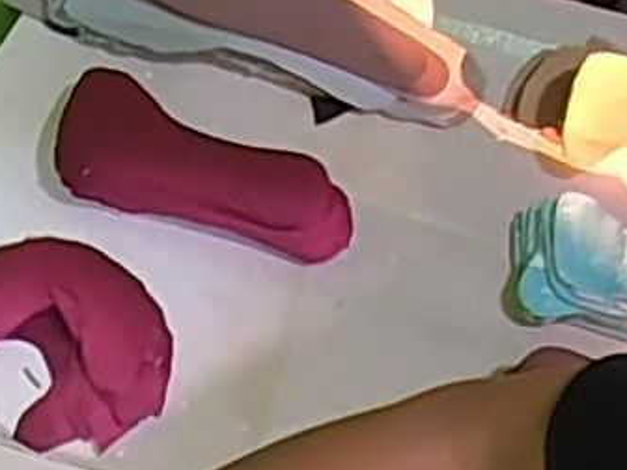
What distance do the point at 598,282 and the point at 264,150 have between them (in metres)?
0.222

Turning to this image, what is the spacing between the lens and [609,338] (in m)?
0.714

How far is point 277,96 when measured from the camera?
0.805 meters

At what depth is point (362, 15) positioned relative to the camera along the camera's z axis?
841 mm

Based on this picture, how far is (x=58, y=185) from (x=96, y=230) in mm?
40

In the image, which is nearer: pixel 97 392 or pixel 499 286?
pixel 97 392

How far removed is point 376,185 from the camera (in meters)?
0.767

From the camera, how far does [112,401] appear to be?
65.0cm

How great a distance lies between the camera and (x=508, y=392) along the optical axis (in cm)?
38.7

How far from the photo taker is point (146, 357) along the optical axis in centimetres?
65.5

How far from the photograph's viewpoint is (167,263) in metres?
0.714

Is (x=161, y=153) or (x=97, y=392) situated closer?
(x=97, y=392)

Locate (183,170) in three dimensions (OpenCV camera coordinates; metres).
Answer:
(-0.084, -0.041, 0.716)

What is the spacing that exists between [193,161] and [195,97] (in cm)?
10.1

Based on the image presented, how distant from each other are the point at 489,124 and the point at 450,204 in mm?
75

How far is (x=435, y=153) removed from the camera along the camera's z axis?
2.599ft

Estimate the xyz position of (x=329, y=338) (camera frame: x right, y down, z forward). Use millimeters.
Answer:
(9, 64, 703)

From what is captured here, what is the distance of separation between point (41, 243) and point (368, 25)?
0.301 meters

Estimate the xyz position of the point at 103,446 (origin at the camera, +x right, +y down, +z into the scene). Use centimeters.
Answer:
(-12.0, 12.0, 63.8)

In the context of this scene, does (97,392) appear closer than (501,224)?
Yes

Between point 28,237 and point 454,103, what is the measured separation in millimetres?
317
